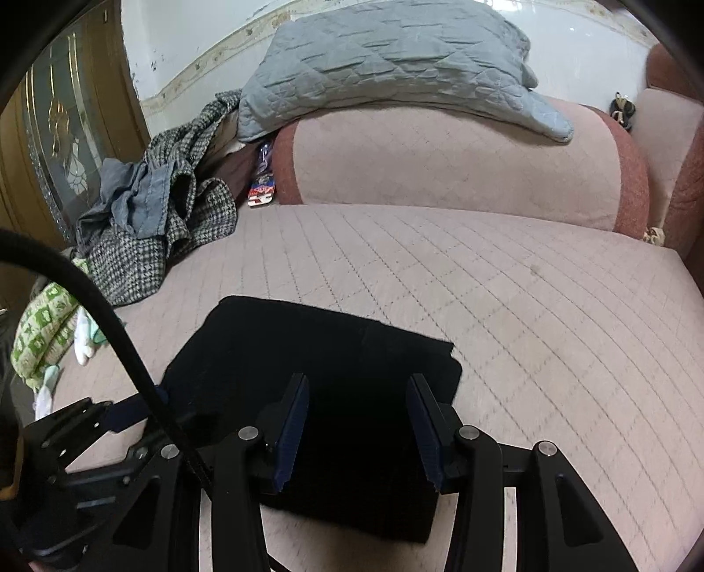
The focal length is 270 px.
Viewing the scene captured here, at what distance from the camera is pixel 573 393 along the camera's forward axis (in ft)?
0.477

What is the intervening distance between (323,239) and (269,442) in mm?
242

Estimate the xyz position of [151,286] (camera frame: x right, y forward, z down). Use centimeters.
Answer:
(-28.5, 30.6, -2.9)

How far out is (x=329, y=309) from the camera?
0.220m

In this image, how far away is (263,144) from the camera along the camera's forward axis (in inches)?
17.95

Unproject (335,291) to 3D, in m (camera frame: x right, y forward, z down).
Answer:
(-0.016, 0.235, -0.013)

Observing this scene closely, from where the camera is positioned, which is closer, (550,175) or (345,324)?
(345,324)

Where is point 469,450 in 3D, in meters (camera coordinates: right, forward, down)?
(0.034, 0.067, 0.043)

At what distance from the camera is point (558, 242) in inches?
10.10

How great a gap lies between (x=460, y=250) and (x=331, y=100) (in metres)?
0.330

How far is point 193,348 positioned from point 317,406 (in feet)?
0.411

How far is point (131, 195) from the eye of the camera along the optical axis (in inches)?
12.09

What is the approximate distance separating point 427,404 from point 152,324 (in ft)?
0.929

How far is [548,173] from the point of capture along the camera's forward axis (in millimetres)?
294

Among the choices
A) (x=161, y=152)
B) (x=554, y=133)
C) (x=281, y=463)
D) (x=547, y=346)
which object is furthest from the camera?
(x=161, y=152)

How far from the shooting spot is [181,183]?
35.6 cm

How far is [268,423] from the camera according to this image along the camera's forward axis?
0.081 meters

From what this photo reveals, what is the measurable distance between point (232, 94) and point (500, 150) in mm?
508

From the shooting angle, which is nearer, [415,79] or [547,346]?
[547,346]

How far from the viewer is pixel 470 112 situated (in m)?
0.293

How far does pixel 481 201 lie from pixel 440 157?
0.090 m

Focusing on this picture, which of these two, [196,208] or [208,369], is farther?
[196,208]

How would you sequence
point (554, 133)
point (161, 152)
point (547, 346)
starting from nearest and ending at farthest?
point (547, 346) → point (554, 133) → point (161, 152)
